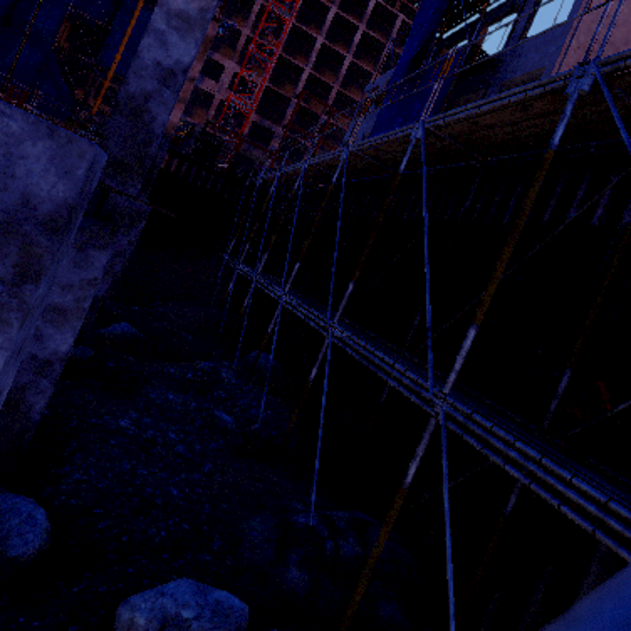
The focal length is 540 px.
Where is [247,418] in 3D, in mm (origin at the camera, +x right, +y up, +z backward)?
(-1351, -2149, -11427)

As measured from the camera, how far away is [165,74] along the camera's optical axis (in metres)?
6.97

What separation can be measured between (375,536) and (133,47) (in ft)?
206

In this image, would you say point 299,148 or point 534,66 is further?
point 299,148

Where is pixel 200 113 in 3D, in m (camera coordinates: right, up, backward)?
(-13.59, 24.61, -66.79)

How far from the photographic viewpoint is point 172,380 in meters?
12.4

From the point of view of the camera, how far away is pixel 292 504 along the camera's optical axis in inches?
319

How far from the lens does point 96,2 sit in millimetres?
57283

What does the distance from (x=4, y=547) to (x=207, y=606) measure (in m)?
2.16

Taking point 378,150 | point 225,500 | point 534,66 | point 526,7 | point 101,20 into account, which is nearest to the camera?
point 225,500

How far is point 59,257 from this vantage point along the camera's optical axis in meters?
2.79

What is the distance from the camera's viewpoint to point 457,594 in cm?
690

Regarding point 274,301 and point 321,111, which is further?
point 321,111

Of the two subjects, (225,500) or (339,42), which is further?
(339,42)

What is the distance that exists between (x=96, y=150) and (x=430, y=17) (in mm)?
27297

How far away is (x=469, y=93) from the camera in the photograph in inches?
928

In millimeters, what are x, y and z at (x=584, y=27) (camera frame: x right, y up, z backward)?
(9527, 10137, -17898)

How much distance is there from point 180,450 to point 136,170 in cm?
437

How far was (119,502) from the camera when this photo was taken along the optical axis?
22.6 ft

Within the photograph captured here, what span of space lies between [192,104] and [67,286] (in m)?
65.3

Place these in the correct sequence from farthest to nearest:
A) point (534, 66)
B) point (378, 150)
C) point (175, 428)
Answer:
1. point (534, 66)
2. point (378, 150)
3. point (175, 428)

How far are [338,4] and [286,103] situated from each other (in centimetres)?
1311

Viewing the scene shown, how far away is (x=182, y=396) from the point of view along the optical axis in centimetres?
1141
